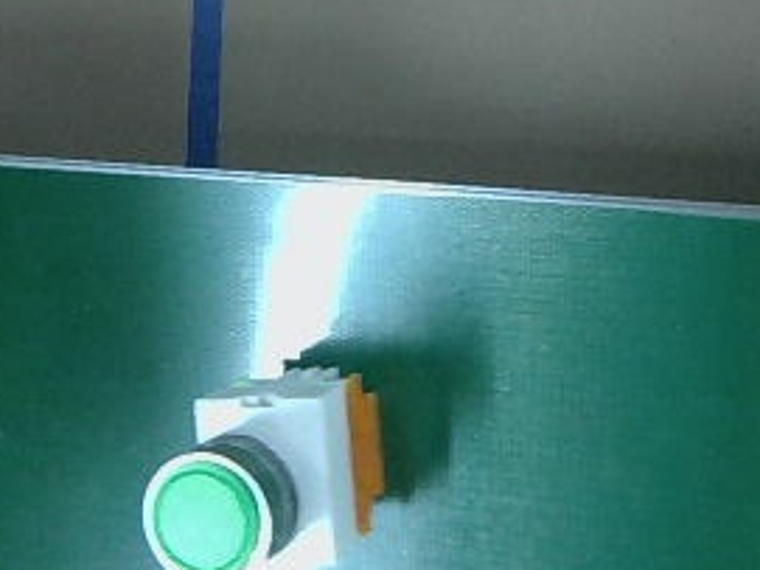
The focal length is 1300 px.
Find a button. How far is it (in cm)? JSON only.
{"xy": [245, 498], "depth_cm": 27.0}
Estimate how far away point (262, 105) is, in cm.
38.6
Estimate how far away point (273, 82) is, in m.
0.38
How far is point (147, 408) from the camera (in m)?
0.32
